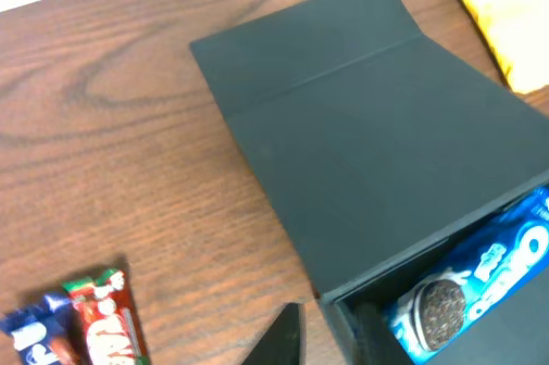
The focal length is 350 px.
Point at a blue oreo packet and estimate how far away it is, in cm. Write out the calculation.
Location: (489, 265)
Edge pixels: (458, 245), (500, 300)
Size in the image = √((500 - 458)² + (300 - 245)²) = 69 px
Actual size ≈ 4.6 cm
Depth = focal length × actual size / size in the image = 350 × 4.6 / 69 = 23.3 cm
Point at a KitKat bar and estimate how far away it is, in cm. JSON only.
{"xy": [102, 303], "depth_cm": 23.3}
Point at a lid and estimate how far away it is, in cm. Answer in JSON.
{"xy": [392, 146], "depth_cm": 24.9}
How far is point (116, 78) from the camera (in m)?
0.29
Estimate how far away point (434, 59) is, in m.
0.31
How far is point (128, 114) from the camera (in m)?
0.29
